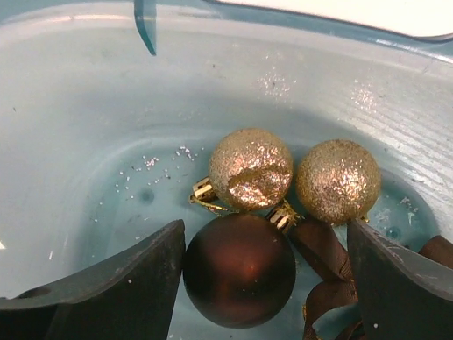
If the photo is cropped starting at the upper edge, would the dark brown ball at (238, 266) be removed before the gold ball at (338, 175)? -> No.
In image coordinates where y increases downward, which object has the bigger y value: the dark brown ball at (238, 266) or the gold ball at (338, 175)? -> The dark brown ball.
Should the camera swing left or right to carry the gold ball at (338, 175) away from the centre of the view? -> Left.
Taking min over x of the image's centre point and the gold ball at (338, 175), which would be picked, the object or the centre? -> The centre.
